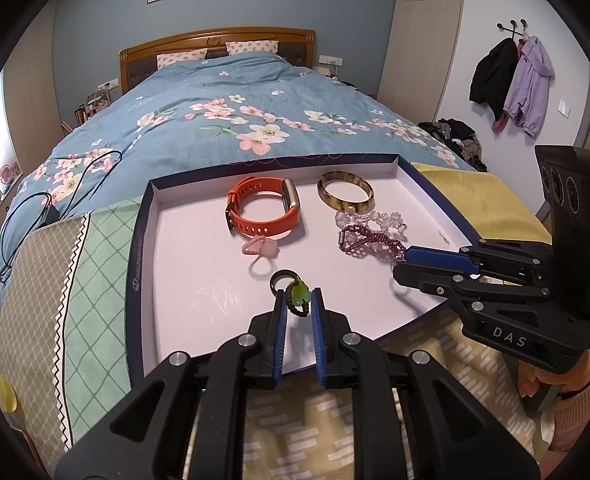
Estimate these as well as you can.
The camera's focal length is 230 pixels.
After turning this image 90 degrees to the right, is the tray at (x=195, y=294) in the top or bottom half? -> top
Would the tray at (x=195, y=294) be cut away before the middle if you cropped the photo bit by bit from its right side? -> no
